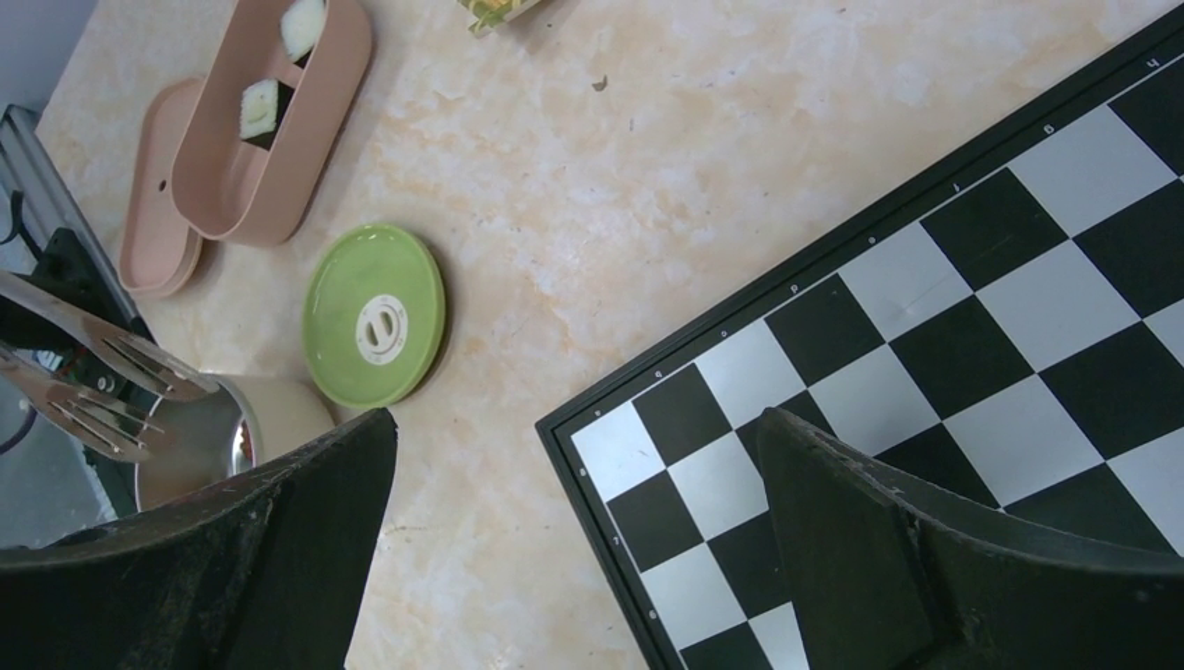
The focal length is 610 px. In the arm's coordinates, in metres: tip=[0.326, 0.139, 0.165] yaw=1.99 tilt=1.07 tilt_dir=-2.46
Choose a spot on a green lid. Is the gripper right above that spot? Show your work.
Green lid: at (372, 328)
Where the gripper would land: (706, 425)
Offset right in the image ≈ -0.213 m
Offset up in the image ≈ 0.059 m
Image right, in the arm's axes = (cos(yaw), sin(yaw)) = (cos(1.99), sin(1.99)) = (-0.407, 0.913)
Image up, in the arm's axes = (-sin(yaw), cos(yaw)) = (-0.913, -0.407)
Move = offset right × image right + offset up × image up = -0.213 × (-0.407, 0.913) + 0.059 × (-0.913, -0.407) = (0.033, -0.218) m
Goal = tip + move = (0.326, 0.139) + (0.033, -0.218) = (0.359, -0.079) m
Length of the move = √(0.033² + (-0.218)²) = 0.220 m
Lined up (within 0.02 m)? 0.220 ≥ 0.02, so no
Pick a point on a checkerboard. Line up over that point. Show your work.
Checkerboard: at (964, 334)
Where the gripper would land: (706, 425)
Offset right in the image ≈ 0.101 m
Offset up in the image ≈ 0.034 m
Image right, in the arm's axes = (cos(yaw), sin(yaw)) = (cos(1.99), sin(1.99)) = (-0.407, 0.913)
Image up, in the arm's axes = (-sin(yaw), cos(yaw)) = (-0.913, -0.407)
Move = offset right × image right + offset up × image up = 0.101 × (-0.407, 0.913) + 0.034 × (-0.913, -0.407) = (-0.072, 0.078) m
Goal = tip + move = (0.326, 0.139) + (-0.072, 0.078) = (0.254, 0.217) m
Length of the move = √((-0.072)² + 0.078²) = 0.106 m
Lined up before the move (within 0.02 m)? 0.106 ≥ 0.02, so no
